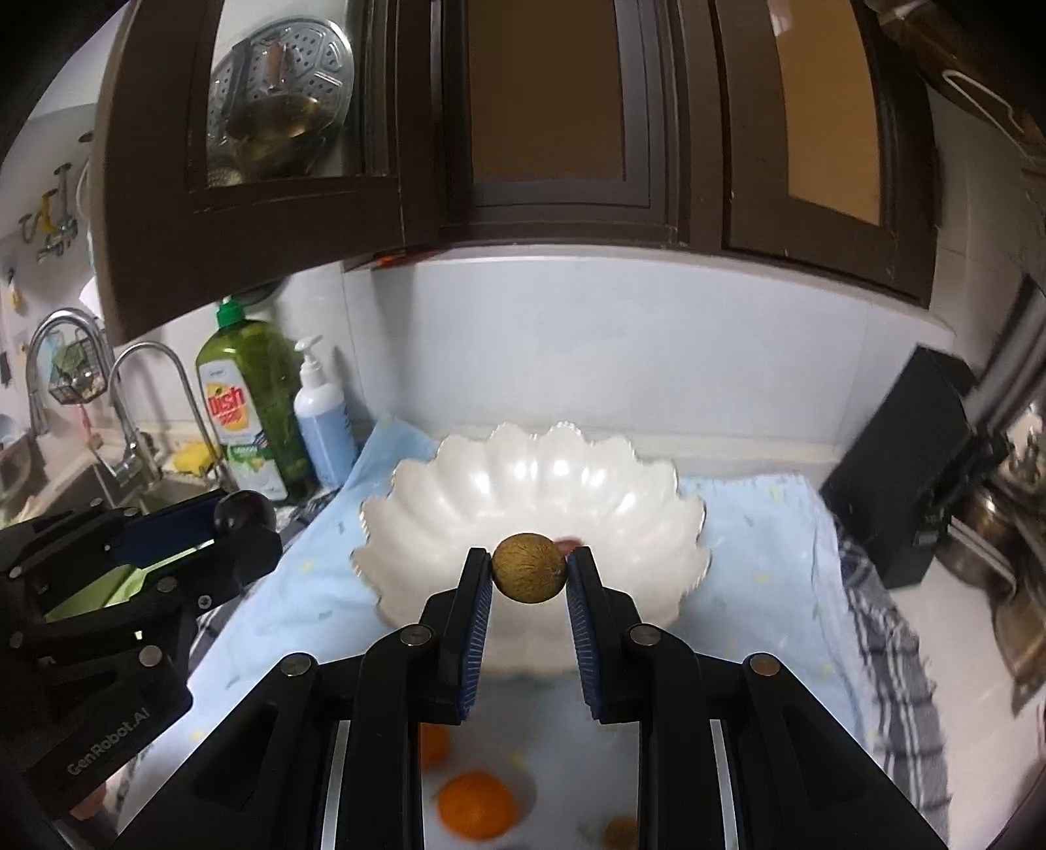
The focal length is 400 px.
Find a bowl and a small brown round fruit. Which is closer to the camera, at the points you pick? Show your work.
Bowl: at (458, 504), depth ≈ 40.4 cm
Small brown round fruit: at (528, 566), depth ≈ 11.3 cm
Comparison: 11.3 < 40.4
Closer to the camera: small brown round fruit
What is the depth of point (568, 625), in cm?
28.9
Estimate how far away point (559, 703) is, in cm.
24.0
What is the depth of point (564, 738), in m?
0.216
